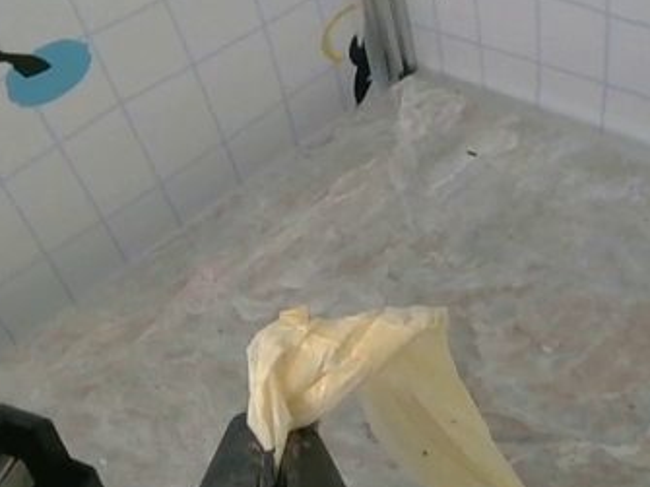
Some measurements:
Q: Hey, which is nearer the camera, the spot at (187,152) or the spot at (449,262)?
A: spot at (449,262)
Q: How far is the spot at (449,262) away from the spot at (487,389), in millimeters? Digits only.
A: 127
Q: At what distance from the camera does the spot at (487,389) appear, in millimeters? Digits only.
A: 549
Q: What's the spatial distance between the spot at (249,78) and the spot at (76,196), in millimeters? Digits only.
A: 222
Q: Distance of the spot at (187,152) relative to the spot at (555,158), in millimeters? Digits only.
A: 364
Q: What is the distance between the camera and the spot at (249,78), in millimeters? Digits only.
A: 800
